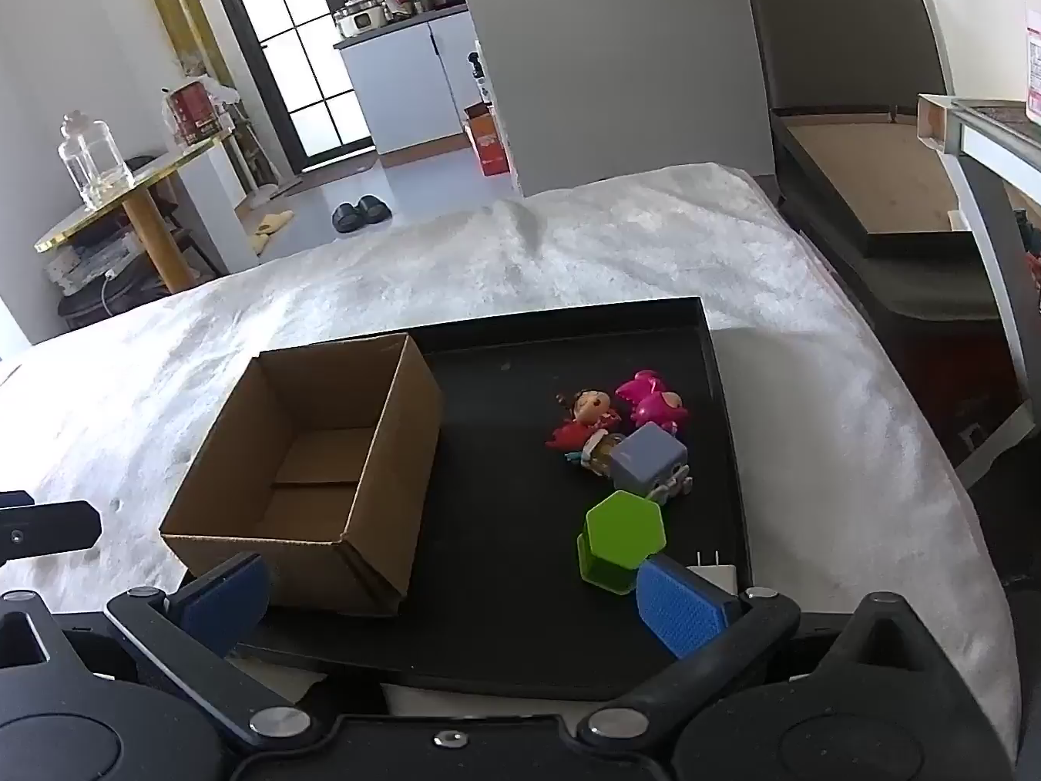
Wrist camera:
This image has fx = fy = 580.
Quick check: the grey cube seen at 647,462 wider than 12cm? No
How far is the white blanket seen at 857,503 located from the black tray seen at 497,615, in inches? Straight-line distance, the white blanket seen at 857,503 to the black tray seen at 497,615: 10.1in.
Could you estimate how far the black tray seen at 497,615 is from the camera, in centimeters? In camera coordinates, the black tray seen at 497,615 has a depth of 35.7cm.
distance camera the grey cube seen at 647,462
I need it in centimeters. In camera coordinates, the grey cube seen at 647,462 has a depth of 35.9cm.
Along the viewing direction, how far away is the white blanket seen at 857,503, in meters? From where the picture was taken, the white blanket seen at 857,503 is about 0.316m away.
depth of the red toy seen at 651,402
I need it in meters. From the lens, the red toy seen at 651,402 is about 0.411m away.
